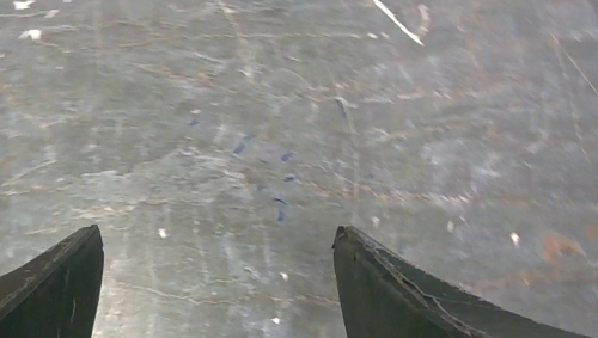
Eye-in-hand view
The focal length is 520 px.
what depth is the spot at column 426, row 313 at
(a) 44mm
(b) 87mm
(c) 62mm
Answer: (b)
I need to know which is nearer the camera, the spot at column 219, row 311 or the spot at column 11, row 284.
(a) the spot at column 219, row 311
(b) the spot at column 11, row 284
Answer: (b)
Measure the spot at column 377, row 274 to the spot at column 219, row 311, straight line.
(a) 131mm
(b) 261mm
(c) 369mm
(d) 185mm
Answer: (d)
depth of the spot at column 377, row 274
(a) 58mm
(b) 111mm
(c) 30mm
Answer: (b)
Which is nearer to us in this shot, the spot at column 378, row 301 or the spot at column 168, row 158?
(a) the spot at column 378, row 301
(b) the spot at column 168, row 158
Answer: (a)
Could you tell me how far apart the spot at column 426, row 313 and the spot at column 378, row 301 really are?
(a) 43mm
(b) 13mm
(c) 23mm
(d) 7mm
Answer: (c)
